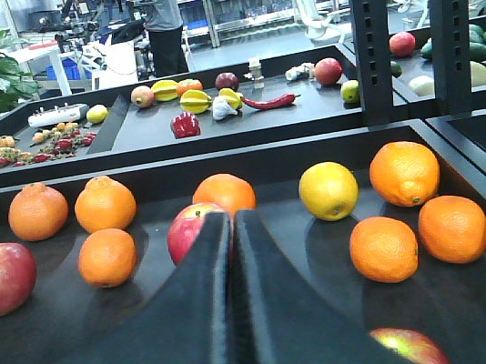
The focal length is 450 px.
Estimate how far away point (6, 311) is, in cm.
61.8
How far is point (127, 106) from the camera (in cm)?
160.5
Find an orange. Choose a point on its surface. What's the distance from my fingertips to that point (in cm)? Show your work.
Where the fingertips would meet: pixel (227, 247), depth ≈ 12.0 cm
Orange: pixel (453, 227), depth ≈ 50.7 cm
Forward = object depth - fingertip depth = 50.7 - 12.0 = 38.7 cm
Right of the fingertips ≈ 25.0 cm
Down from the fingertips ≈ 7.3 cm
Distance = √(forward² + right² + down²) = √(38.7² + 25.0² + 7.3²) = 46.6 cm
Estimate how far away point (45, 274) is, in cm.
71.0
